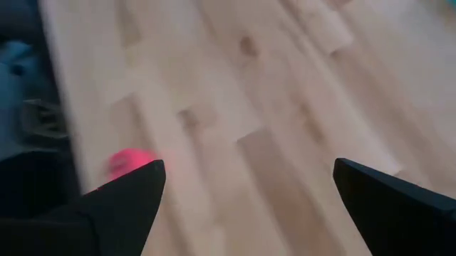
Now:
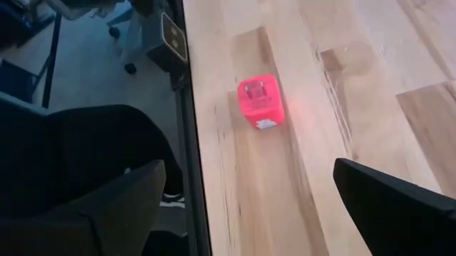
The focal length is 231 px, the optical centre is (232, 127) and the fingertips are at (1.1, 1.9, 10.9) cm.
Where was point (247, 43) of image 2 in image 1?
[122, 111]
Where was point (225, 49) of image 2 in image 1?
[105, 118]
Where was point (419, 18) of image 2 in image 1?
[245, 76]
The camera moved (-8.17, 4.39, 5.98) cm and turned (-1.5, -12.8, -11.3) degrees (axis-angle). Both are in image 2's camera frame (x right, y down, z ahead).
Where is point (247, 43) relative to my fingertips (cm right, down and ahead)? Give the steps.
In image 1: (122, 111)
Lens distortion: small
With the camera's turn undone = (122, 111) rotated by (1.5, 12.8, 11.3) degrees = (185, 91)
Shift in x = 185 - 247 = -62 px
Pixels from centre = 185 - 232 = -47 px
Depth = (focal length * move right - pixels from centre * move ahead) / shift = (231 * (-8.17) - (-47) * 5.98) / (-62) = (-1887.27 - (-281.06)) / (-62) = -1606.21 / (-62) = 25.9 cm
Right of the camera = (x - centre x) * depth / focal length = (247 - 232) * 25.9 / 231 = 1.7 cm
Down from the camera = (y - centre y) * depth / focal length = (43 - 127) * 25.9 / 231 = -9.4 cm
Offset = (right, down, depth) - fingertips = (1.7, -9.4, 25.9) - (1.1, 1.9, 10.9) = (0.6, -11.3, 15.0) cm
Would closing now pinch that exact spot? no
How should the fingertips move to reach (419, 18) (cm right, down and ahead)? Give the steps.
In image 1: (245, 76)
Lens distortion: small
With the camera's turn undone = (245, 76) rotated by (1.5, 12.8, 11.3) degrees = (309, 76)
Shift in x = 309 - 419 = -110 px
Pixels from centre = 309 - 232 = 77 px
Depth = (focal length * move right - pixels from centre * move ahead) / shift = (231 * (-8.17) - 77 * 5.98) / (-110) = (-1887.27 - 460.46) / (-110) = -2347.73 / (-110) = 21.3 cm
Right of the camera ~ 17.4 cm
Down from the camera ~ -10.3 cm
Offset = (right, down, depth) - fingertips = (17.4, -10.3, 21.3) - (1.1, 1.9, 10.9) = (16.3, -12.2, 10.4) cm
Would closing now pinch that exact spot? no
